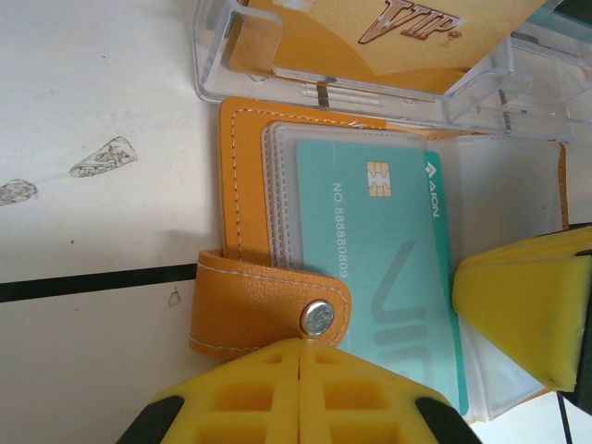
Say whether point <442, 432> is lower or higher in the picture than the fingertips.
lower
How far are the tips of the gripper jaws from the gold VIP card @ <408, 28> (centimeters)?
approximately 9.6 cm
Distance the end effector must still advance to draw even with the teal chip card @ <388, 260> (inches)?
approximately 1.0 in
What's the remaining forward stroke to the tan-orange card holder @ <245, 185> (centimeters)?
approximately 2.2 cm
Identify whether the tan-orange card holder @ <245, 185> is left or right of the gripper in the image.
left
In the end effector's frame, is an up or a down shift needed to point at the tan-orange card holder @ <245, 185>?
up
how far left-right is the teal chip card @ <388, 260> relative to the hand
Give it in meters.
right by 0.026 m
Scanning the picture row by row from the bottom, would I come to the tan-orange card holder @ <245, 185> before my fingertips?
no
